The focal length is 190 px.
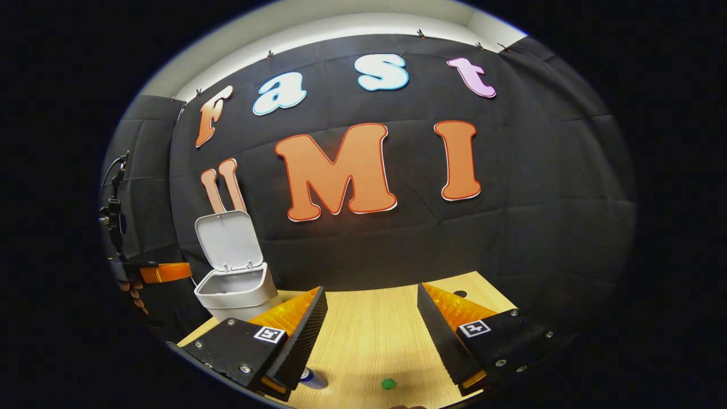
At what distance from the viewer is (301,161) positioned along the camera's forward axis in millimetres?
542

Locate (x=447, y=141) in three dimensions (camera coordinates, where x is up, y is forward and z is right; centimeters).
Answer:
(24.9, 51.0, 26.6)

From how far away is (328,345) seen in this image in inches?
13.80

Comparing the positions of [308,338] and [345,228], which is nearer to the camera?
[308,338]

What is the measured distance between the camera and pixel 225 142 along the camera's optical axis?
517 millimetres

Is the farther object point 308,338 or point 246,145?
point 246,145

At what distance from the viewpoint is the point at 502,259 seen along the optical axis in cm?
60.8

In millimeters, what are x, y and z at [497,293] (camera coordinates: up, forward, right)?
(-326, 438, 454)

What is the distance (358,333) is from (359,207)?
1.407 feet

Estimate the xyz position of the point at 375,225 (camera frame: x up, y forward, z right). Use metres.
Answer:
(-0.057, 0.587, 0.036)

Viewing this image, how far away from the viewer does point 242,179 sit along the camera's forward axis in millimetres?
555

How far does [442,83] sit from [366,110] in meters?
0.316

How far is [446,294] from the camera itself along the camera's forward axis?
0.113 meters

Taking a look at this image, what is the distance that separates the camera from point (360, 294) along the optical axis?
0.607 meters

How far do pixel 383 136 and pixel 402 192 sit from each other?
20.6 cm

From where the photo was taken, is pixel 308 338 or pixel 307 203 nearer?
pixel 308 338

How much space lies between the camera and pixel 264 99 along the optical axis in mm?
494

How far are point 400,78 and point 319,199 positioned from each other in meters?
0.554

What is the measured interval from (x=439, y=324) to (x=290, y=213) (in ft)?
1.921

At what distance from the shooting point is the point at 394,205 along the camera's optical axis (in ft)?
1.854

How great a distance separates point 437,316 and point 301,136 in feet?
1.980
